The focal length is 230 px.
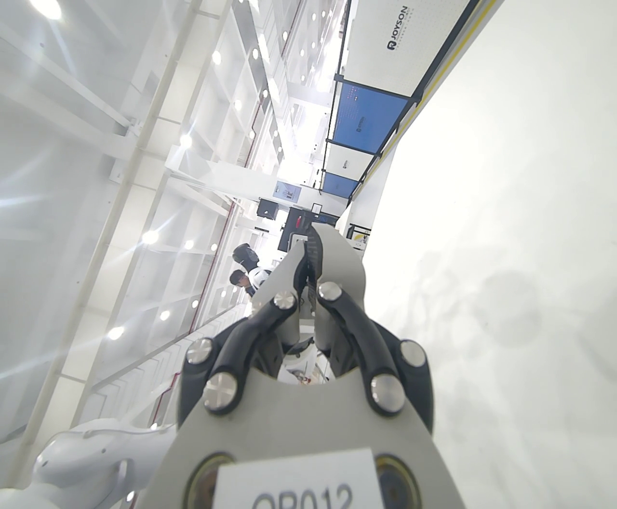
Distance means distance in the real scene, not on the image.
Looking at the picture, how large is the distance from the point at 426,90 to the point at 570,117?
3.30m

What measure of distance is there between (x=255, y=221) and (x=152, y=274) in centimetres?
384.0

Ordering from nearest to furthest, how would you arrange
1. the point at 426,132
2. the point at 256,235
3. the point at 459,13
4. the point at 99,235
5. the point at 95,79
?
1. the point at 426,132
2. the point at 459,13
3. the point at 95,79
4. the point at 99,235
5. the point at 256,235

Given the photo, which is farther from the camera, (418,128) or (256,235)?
(256,235)

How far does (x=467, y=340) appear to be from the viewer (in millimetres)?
206

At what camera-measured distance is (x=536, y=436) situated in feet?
0.43

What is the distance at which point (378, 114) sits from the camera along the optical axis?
315.5 centimetres

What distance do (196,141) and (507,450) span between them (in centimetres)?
792.3

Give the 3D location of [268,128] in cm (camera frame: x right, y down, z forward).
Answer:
(-175.1, -455.5, 865.3)

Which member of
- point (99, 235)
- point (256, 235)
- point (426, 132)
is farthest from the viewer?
point (256, 235)

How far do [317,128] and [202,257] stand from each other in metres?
6.65

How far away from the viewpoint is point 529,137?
0.20 meters

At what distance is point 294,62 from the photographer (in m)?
8.03

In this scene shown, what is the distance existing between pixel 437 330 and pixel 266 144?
9.65m

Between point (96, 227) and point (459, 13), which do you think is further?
point (96, 227)

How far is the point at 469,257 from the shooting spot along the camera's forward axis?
236 mm

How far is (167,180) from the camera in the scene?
562.1cm

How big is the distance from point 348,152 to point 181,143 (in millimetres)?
4460

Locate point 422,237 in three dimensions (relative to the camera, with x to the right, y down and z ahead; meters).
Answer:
(0.176, -0.008, 0.349)

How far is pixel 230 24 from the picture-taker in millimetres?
6233

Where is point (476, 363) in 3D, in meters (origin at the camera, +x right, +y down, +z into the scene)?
(0.141, 0.105, 0.188)

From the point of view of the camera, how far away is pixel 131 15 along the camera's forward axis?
15.467 ft

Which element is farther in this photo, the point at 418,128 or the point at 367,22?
the point at 367,22
